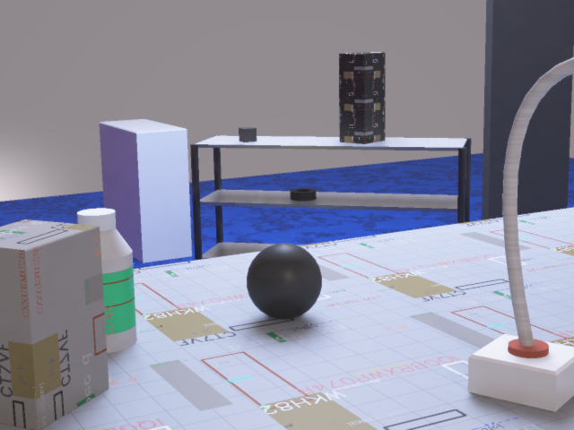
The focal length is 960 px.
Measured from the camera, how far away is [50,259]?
2.045ft

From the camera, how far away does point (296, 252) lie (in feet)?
2.720

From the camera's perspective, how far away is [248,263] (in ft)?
3.432

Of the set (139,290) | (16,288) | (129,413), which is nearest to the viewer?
(16,288)

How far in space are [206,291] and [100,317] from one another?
0.268 meters

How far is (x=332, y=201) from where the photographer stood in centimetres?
215.6

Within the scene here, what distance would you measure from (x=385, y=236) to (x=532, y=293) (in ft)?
0.926

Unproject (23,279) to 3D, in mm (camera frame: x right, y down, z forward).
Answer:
(-165, 41, 605)

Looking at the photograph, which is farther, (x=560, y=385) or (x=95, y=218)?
(x=95, y=218)

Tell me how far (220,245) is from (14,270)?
1.713 m

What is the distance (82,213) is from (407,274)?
368 mm

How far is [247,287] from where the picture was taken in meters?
0.838

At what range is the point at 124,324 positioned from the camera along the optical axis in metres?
0.775

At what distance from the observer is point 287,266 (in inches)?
32.17

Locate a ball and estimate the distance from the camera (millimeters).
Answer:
(283,281), 814 millimeters

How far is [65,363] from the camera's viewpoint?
25.41 inches

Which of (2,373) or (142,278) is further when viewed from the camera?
(142,278)

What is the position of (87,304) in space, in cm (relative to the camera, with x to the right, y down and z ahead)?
(-13.7, 6.1, 66.3)
